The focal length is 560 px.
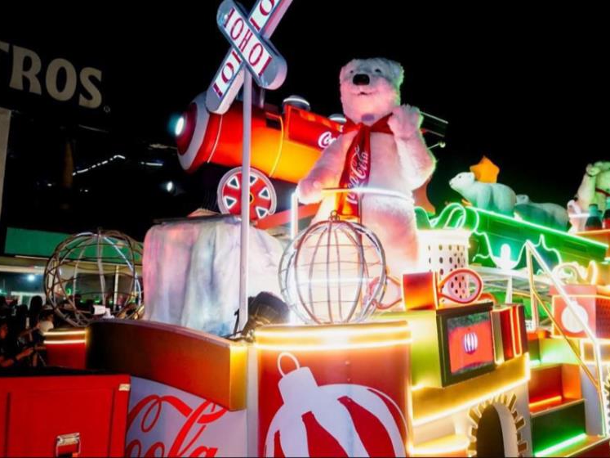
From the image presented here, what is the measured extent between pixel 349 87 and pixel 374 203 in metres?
1.31

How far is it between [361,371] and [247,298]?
127cm

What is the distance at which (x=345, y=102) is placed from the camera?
5.91 m

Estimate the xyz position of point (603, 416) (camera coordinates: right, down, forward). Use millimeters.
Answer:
(2997, 1881, 5429)

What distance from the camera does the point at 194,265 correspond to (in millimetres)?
4380

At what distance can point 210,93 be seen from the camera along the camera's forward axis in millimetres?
4704

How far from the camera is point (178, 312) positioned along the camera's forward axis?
14.5 feet

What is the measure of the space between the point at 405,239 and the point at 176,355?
2.48 metres

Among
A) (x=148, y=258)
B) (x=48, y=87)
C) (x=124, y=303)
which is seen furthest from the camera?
(x=48, y=87)

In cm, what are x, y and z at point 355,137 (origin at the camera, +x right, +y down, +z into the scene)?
(52, -92, 565)

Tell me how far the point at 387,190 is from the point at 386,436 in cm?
269

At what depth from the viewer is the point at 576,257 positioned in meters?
8.22

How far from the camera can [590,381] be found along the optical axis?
219 inches

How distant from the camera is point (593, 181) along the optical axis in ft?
33.9

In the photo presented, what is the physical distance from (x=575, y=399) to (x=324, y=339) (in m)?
3.84

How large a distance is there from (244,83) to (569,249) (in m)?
6.01

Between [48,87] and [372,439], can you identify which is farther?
[48,87]

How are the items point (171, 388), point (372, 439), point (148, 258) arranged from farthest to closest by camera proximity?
1. point (148, 258)
2. point (171, 388)
3. point (372, 439)

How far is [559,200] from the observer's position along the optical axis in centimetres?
1365

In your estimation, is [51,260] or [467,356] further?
[51,260]

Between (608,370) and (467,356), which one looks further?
(608,370)

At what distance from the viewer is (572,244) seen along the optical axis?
8.20 meters

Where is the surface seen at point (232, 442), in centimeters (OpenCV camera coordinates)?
(-43, 126, 334)
